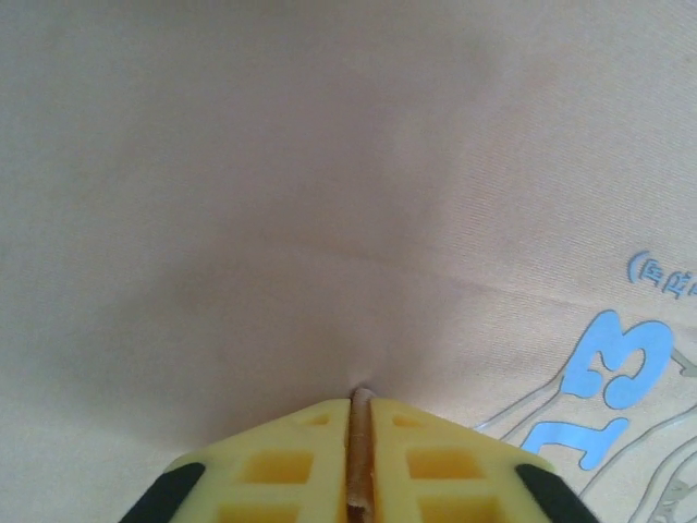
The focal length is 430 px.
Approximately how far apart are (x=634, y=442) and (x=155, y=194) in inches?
5.21

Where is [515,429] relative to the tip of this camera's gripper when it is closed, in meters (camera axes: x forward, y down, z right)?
(0.012, 0.006, 0.039)

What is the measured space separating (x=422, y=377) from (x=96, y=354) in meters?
0.066

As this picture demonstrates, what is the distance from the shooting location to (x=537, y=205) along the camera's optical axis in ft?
0.280

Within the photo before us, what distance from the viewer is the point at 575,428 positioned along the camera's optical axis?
0.356 ft

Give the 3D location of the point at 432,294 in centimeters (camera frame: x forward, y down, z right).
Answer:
(8.8, 0.7, 1.6)

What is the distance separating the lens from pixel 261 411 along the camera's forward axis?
0.090 metres

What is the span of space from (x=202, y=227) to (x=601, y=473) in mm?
122

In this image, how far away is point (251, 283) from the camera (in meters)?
0.080

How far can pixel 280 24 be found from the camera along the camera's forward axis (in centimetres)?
6.7

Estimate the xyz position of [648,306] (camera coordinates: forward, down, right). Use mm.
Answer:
(100, 10, 69)

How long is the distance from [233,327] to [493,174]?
0.190ft

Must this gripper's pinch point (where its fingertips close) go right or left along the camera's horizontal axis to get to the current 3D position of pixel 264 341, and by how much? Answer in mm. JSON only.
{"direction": "left", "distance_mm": 19}

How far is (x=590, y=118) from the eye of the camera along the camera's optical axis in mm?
81

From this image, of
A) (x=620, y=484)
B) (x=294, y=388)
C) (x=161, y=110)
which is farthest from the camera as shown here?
(x=620, y=484)

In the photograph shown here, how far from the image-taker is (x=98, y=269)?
0.243 feet

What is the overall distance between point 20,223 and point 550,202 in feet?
0.315

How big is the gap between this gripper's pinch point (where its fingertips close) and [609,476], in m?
0.078

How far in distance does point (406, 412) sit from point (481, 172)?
4.8cm

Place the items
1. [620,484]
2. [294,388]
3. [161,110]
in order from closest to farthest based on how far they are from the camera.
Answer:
[161,110] → [294,388] → [620,484]

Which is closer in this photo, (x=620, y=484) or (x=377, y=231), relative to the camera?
(x=377, y=231)

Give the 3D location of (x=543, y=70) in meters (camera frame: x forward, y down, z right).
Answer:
(0.077, -0.035, 0.034)

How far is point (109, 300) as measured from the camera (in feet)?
0.250

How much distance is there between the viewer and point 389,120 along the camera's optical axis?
7.5 cm

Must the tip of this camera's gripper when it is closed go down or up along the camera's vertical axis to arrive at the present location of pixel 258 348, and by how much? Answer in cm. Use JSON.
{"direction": "up", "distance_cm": 1.8}

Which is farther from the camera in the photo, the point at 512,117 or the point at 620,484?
the point at 620,484

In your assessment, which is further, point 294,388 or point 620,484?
point 620,484
